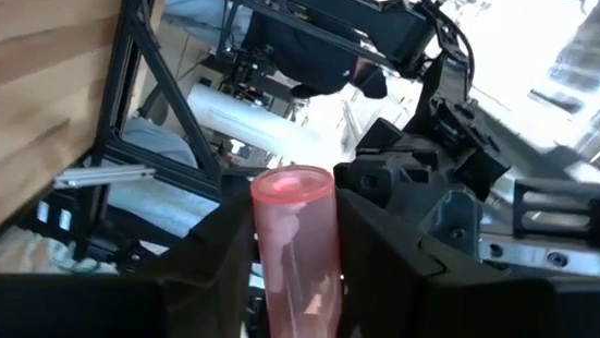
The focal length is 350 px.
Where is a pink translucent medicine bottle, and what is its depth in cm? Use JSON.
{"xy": [293, 190], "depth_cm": 9.4}
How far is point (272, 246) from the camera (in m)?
0.093
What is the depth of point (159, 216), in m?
2.909
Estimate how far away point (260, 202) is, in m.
0.092
